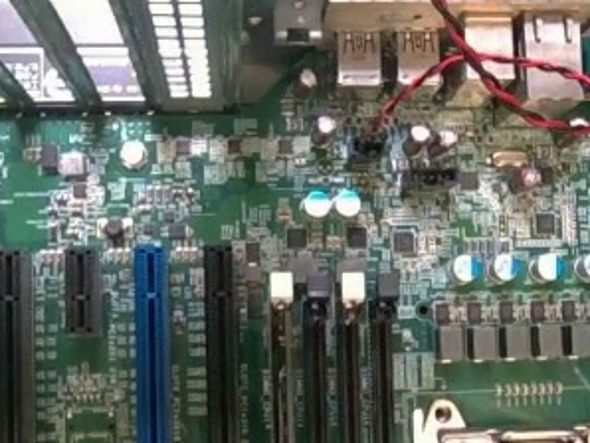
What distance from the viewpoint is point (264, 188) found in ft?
0.80

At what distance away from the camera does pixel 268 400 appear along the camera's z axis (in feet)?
0.76

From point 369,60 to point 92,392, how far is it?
0.424 ft

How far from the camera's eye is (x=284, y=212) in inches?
9.56

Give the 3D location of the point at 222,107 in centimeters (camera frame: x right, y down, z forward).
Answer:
(-2.2, -3.5, 24.5)

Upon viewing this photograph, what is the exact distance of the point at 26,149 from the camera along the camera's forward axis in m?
0.24

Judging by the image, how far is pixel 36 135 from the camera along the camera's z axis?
9.54 inches

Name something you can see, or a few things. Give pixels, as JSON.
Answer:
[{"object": "red-black wire", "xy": [468, 52]}]

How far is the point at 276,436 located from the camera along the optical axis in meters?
0.23

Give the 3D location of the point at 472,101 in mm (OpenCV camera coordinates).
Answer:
(55, -37, 249)

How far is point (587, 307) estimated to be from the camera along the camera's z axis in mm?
246

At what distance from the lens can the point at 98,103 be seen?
239 mm

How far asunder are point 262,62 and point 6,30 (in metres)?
0.08

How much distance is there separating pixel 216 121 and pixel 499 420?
0.13m

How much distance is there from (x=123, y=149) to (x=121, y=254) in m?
0.03
